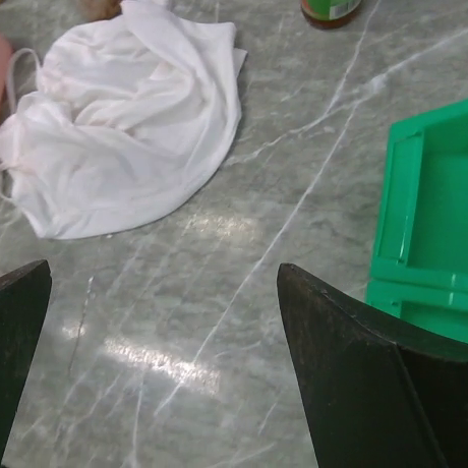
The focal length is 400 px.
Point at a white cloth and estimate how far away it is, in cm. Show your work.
Position in the image: (125, 126)
Endpoints: (24, 214), (222, 23)
Apparent span = sqrt((222 - 24)^2 + (214 - 23)^2) = 275 px
Actual span ≈ 28.8 cm
Distance from the camera = focal length * actual span / apparent span = 400 * 28.8 / 275 = 41.9 cm
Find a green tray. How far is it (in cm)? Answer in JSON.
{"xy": [433, 246], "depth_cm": 30.7}
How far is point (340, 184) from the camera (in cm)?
33.9
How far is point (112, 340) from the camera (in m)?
0.389
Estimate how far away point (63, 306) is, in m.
0.414
